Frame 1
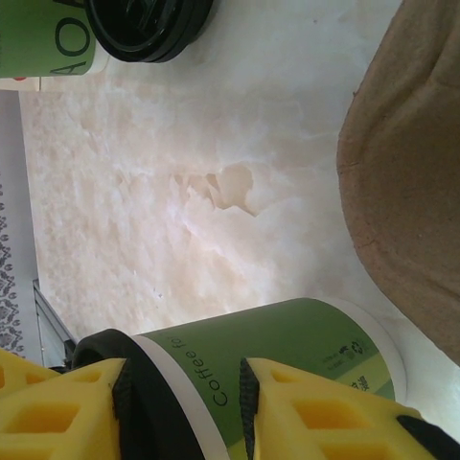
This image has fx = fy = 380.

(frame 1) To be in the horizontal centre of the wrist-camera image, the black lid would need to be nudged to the right.
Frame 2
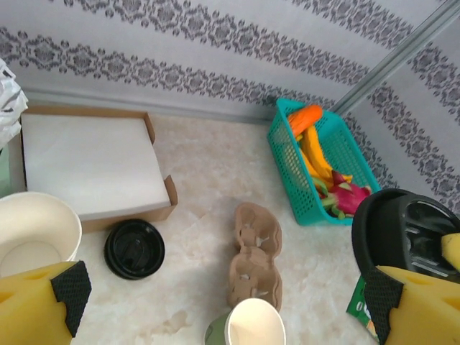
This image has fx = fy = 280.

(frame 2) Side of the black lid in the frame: left.
